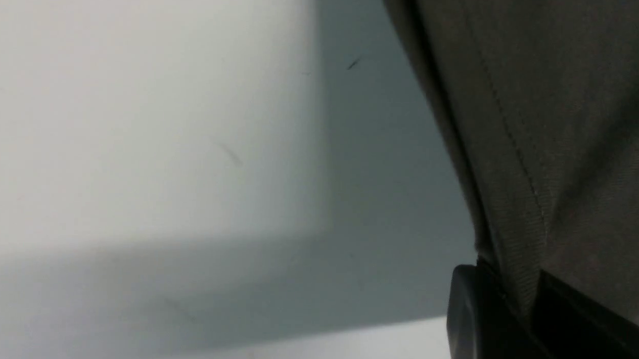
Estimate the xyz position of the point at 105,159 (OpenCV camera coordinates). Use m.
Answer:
(-0.086, -0.008, 0.187)

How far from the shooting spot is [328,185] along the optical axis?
0.659ft

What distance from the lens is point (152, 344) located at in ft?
0.655

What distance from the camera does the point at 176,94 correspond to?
0.188m

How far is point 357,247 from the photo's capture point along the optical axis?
0.207m

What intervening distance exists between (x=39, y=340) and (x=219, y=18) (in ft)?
0.501

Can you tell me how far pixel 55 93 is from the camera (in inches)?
7.14

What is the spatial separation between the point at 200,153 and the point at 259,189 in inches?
1.13

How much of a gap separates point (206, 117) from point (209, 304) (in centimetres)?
8.0

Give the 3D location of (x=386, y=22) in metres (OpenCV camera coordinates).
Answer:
(0.028, -0.066, 0.195)

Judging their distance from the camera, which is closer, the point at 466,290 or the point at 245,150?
the point at 466,290

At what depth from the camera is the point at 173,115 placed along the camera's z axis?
0.189 meters

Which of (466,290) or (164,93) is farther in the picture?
(164,93)

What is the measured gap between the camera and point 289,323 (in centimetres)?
20.7

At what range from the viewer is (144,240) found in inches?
7.62

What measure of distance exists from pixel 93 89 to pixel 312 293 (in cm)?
12.4

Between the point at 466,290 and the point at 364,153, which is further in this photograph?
the point at 364,153

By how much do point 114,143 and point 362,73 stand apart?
0.347ft

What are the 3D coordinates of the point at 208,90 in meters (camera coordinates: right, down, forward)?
(-0.045, -0.036, 0.189)

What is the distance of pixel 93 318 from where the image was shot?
0.195 meters

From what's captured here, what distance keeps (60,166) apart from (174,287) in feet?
0.220
